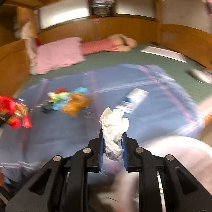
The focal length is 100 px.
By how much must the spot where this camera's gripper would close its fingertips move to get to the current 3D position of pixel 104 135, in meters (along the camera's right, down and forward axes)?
(-0.014, -0.006, -0.027)

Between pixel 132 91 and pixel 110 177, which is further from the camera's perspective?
pixel 132 91

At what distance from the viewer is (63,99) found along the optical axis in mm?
426

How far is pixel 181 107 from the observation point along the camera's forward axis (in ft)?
1.11

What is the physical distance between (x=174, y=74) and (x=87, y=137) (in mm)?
671

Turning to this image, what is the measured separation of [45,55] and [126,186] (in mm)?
1124

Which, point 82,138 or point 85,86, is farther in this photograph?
point 85,86

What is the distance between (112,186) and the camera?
7.45 inches

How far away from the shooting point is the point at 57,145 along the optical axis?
0.28 meters

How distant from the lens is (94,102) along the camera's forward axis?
42.3 cm

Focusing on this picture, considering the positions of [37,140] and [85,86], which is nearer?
[37,140]

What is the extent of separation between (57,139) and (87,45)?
3.393 ft

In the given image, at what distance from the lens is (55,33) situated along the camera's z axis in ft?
3.27

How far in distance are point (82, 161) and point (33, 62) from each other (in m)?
1.30

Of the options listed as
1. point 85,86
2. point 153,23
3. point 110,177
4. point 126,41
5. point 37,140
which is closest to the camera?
point 110,177

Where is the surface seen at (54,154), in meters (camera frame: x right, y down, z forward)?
(-0.166, 0.153, 0.261)

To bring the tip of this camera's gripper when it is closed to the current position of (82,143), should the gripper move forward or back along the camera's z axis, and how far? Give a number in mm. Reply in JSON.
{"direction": "forward", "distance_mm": 160}

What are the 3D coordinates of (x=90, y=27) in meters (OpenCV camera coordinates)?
(-0.238, -1.102, 1.081)

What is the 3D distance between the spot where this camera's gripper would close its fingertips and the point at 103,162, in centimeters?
17.0

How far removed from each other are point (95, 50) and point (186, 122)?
1.08m

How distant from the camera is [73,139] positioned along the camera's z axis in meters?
0.30

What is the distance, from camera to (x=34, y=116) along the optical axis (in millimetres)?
395

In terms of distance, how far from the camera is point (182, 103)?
0.35m

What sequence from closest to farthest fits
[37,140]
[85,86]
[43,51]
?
[37,140]
[85,86]
[43,51]

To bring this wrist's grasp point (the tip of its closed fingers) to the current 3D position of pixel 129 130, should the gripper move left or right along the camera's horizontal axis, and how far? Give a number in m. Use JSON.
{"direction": "right", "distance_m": 0.061}

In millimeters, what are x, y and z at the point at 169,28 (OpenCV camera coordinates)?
(940, -1200, 943)

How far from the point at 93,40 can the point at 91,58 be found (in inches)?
23.57
